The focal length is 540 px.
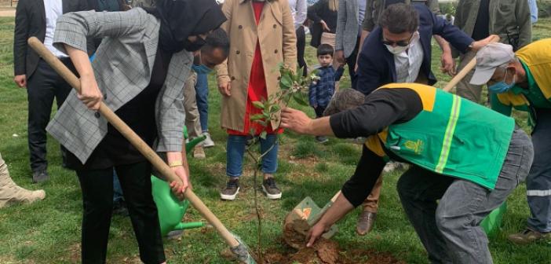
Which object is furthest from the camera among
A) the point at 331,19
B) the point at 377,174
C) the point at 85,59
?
the point at 331,19

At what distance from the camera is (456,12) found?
5590 millimetres

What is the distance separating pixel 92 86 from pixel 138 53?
374 millimetres

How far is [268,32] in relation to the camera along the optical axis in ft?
14.1

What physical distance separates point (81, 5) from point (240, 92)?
1.63 m

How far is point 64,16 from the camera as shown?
7.87 ft

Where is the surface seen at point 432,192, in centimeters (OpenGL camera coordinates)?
(88, -33, -300)

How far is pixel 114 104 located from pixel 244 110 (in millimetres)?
1742

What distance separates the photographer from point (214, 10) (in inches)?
104

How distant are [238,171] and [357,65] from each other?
1357mm

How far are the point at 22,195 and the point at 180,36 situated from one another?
98.1 inches

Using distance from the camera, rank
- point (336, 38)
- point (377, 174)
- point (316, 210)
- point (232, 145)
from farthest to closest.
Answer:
point (336, 38) > point (232, 145) > point (316, 210) > point (377, 174)

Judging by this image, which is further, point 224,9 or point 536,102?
point 224,9

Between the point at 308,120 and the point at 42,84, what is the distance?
3.09 meters

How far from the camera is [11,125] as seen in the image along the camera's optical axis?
6801 mm

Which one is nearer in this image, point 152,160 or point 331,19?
point 152,160

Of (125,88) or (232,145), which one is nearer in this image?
(125,88)

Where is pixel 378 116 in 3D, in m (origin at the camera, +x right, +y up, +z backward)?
(0.46, 0.07, -2.40)

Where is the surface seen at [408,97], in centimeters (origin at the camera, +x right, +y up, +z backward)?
(62, 16, -251)

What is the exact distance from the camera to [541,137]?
3.52 m

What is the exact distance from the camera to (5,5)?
98.5 ft

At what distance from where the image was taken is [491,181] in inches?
103

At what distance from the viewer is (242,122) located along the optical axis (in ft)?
14.3
